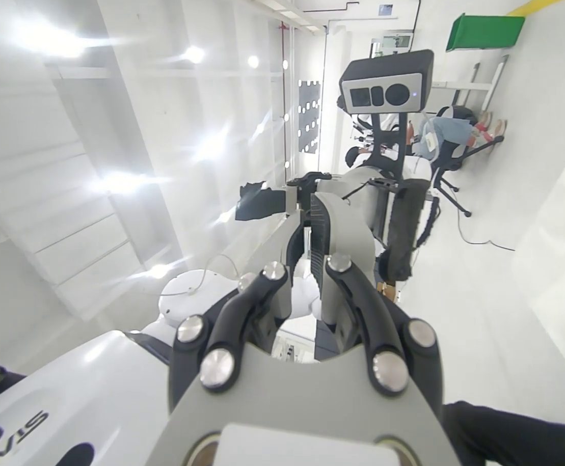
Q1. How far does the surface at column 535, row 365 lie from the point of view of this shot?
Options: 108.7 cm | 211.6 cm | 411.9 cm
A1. 108.7 cm

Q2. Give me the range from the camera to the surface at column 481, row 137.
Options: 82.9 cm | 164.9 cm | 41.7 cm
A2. 164.9 cm

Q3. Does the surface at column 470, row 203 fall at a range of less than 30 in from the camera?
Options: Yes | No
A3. No

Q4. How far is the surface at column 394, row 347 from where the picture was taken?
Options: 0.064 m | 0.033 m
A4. 0.064 m

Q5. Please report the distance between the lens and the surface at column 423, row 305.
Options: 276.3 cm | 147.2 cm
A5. 276.3 cm

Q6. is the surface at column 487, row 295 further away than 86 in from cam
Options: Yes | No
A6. No

